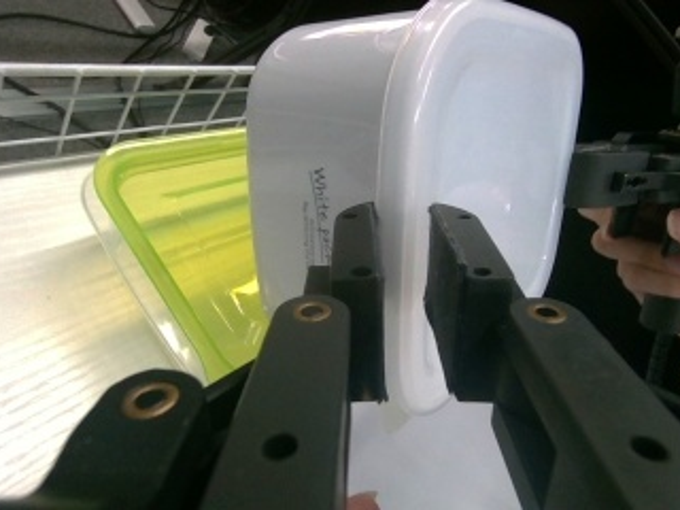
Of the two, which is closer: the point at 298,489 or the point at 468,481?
the point at 298,489

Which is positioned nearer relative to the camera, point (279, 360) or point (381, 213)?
point (279, 360)

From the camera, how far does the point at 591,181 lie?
0.598 ft

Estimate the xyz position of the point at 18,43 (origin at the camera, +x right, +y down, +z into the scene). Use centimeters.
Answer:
(-84.9, -56.0, 127.5)

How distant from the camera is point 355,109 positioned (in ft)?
0.372

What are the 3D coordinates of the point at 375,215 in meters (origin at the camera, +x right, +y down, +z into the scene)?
(0.008, -0.009, 0.100)

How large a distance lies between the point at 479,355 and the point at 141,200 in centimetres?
15.5

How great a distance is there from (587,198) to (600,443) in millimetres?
163

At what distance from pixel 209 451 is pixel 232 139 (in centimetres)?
18.1

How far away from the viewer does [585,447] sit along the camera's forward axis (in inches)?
1.89

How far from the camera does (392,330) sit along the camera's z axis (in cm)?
10.6

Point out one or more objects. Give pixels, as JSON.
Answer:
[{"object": "white box", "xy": [474, 137]}, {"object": "green-lidded box", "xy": [185, 232]}]

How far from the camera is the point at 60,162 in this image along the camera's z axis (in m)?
0.217

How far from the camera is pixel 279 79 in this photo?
0.447 ft

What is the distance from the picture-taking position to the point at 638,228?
23.6 cm

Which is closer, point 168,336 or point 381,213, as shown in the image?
point 381,213

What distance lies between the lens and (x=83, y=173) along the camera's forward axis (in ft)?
0.726
